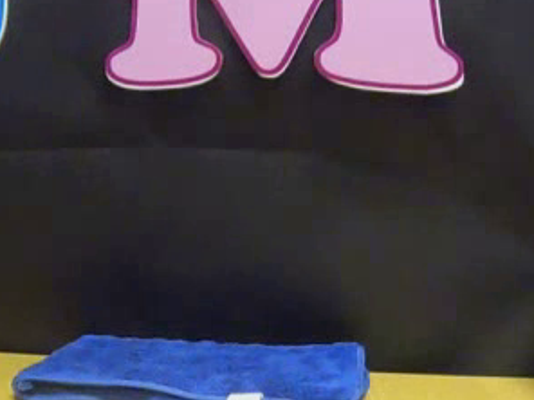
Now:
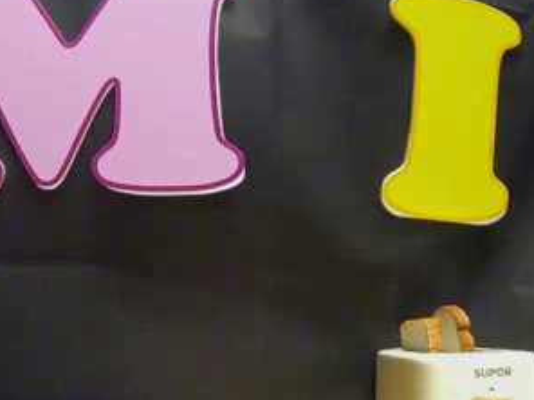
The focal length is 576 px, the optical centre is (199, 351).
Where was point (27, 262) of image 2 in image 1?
[242, 147]
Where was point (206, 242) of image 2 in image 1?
[419, 141]
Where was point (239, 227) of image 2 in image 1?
[451, 130]
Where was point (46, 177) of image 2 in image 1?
[267, 66]
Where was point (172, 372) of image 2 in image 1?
[382, 266]
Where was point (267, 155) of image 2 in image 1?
[481, 65]
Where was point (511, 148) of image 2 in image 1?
out of view
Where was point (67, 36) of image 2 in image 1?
out of view
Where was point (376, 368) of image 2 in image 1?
out of view
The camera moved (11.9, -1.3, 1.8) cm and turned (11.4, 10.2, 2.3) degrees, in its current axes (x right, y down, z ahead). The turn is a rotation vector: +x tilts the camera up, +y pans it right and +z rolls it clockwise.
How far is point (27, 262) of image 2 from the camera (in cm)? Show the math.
Same point in image 1: (242, 147)
Lens distortion: too large to triangulate
Depth by eye ≈ 59.4 cm
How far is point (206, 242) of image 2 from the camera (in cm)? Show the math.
Same point in image 1: (419, 141)
Lens distortion: too large to triangulate
Depth by eye ≈ 60.0 cm
